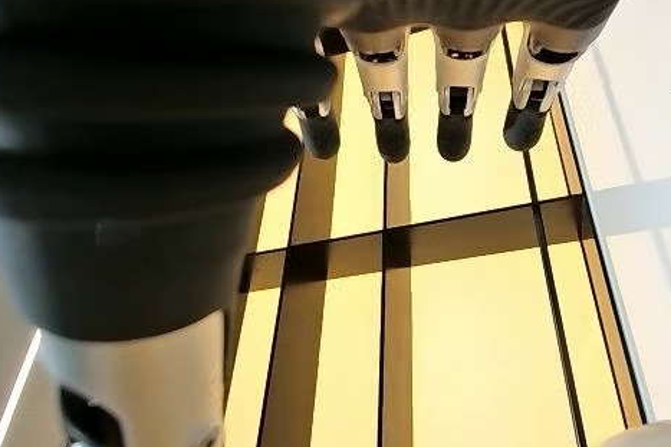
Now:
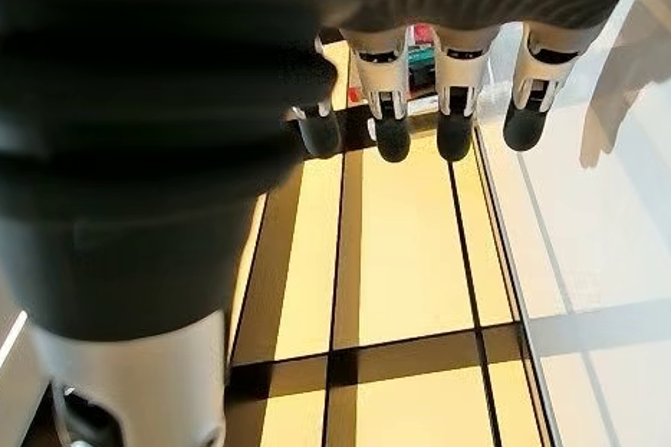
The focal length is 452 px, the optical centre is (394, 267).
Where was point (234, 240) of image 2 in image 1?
on the gripper
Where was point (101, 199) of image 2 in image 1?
on the gripper
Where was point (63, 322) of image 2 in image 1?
on the gripper
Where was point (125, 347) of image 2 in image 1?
on the gripper
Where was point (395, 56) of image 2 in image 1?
on the gripper
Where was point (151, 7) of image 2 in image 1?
on the gripper
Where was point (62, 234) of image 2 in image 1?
on the gripper
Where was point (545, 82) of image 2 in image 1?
on the gripper
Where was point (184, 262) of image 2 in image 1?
on the gripper
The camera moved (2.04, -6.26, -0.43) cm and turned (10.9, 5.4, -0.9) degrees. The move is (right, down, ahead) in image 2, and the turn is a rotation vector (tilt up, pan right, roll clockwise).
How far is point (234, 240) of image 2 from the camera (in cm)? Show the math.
Same point in image 1: it moves with the camera, so can't triangulate
Depth by eye ≈ 6.8 cm
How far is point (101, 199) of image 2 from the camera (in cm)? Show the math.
Same point in image 1: it moves with the camera, so can't triangulate
Depth by eye ≈ 5.4 cm
